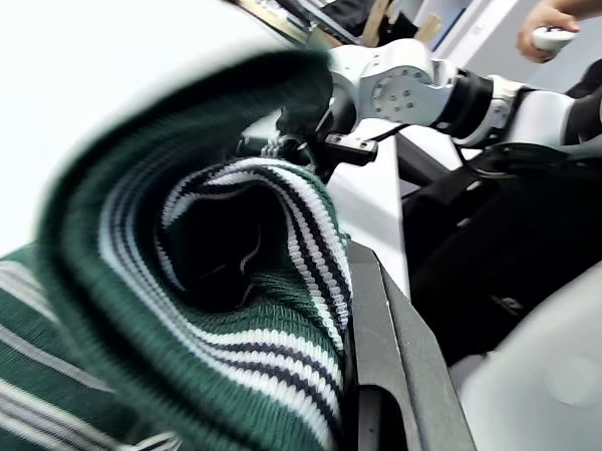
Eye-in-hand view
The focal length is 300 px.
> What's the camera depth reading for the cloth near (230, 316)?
~2.4 inches
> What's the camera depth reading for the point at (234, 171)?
~2.6 inches
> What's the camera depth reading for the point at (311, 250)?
~2.5 inches
